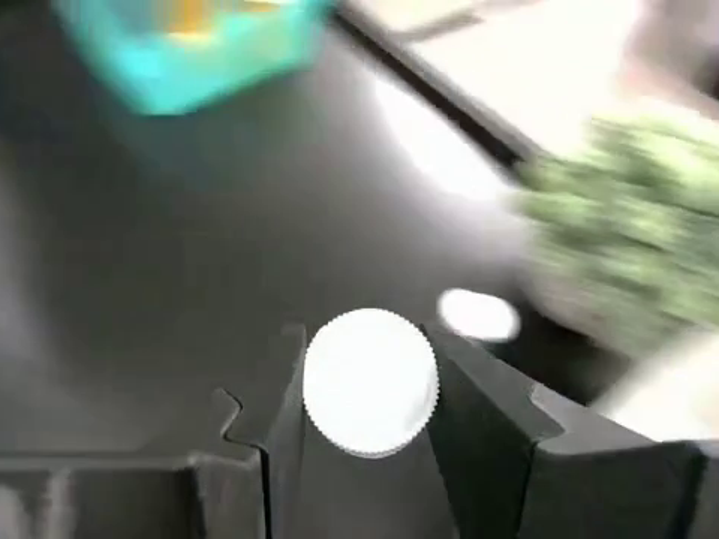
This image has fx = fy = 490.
**Question:** In three-dimensional space, how far apart are the spot at [117, 351] and the bottle located at [369, 381] in inches?
**Answer:** 10 inches.

**Question:** Distance of the bottle located at [369, 381] from the lens in inches?
**Answer:** 4 inches.

**Question:** Now find how far the spot at [411, 104] is from the spot at [510, 35]. Report lengths in inches.
**Answer:** 76 inches.

